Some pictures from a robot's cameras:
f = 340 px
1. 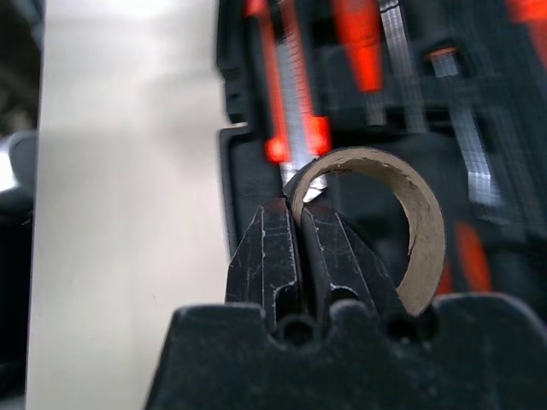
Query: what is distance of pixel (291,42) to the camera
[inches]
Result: 7.4
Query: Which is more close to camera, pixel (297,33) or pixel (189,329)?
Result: pixel (189,329)
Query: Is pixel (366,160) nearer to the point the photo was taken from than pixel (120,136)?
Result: yes
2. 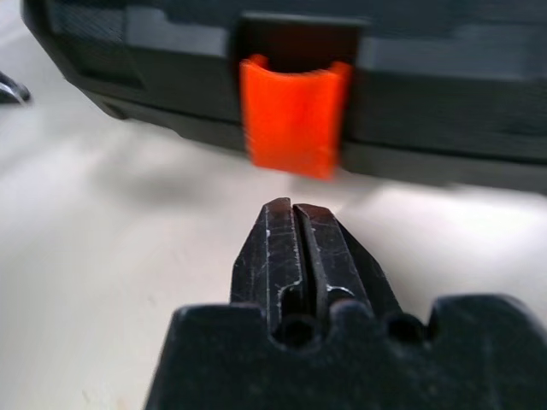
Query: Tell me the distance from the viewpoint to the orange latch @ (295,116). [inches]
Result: 3.9
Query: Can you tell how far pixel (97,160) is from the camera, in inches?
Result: 6.5
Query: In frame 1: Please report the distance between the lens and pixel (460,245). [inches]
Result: 5.9
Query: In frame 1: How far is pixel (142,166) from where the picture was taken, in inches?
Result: 7.4
